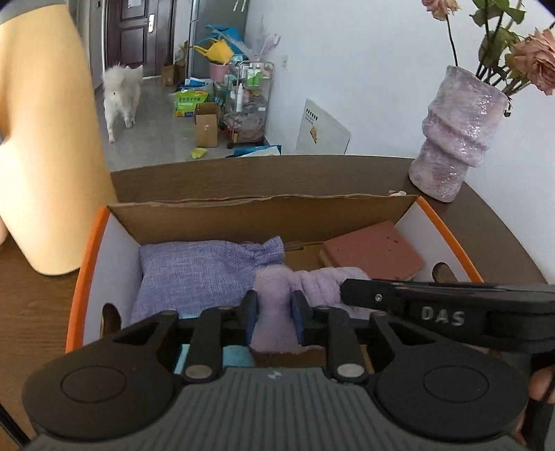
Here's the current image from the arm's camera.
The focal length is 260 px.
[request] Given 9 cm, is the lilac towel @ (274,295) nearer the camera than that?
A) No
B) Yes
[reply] A
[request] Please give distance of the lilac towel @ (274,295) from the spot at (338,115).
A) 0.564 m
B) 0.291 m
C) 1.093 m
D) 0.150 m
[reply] C
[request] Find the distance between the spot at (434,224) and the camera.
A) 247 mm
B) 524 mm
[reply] A
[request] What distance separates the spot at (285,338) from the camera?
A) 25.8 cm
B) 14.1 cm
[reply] B
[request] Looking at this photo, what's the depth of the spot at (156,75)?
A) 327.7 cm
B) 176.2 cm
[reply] A
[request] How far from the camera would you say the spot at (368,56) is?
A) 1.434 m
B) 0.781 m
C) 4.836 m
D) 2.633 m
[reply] B
